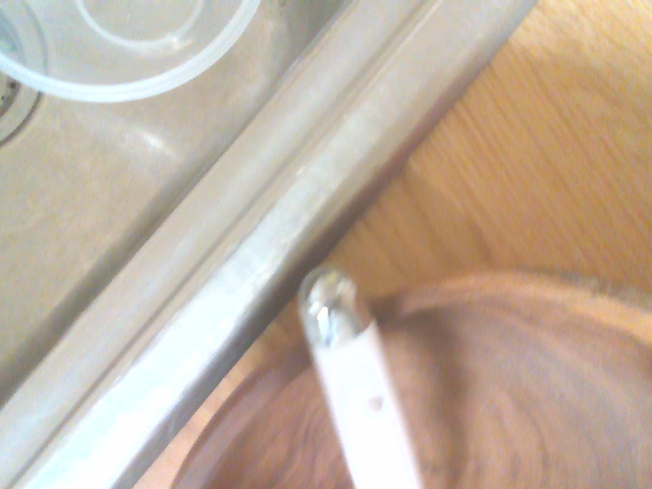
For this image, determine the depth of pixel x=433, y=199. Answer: Looks like 21.0cm.
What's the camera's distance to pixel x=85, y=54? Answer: About 35.5cm.
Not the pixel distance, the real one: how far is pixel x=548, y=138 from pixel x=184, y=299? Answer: That's roughly 13.3cm.
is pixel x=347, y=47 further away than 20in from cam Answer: Nope.
